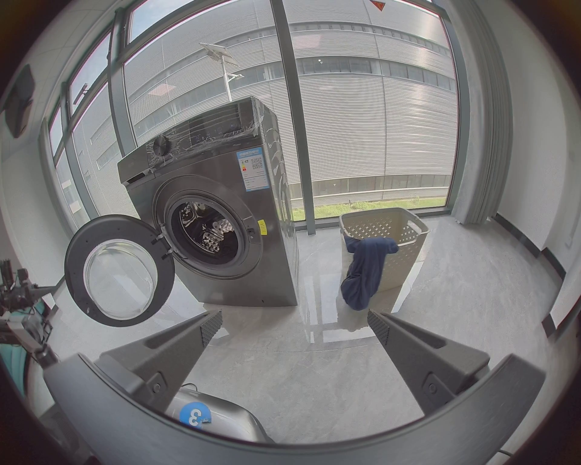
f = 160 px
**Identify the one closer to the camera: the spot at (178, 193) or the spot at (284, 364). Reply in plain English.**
Checking the spot at (178, 193) against the spot at (284, 364), the one with less depth is the spot at (178, 193).

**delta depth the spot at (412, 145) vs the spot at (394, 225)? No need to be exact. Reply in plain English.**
The front-to-back separation from the spot at (394, 225) back to the spot at (412, 145) is 186 millimeters.

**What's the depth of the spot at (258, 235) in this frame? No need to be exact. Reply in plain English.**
The estimated depth of the spot at (258, 235) from the camera is 505 millimeters.

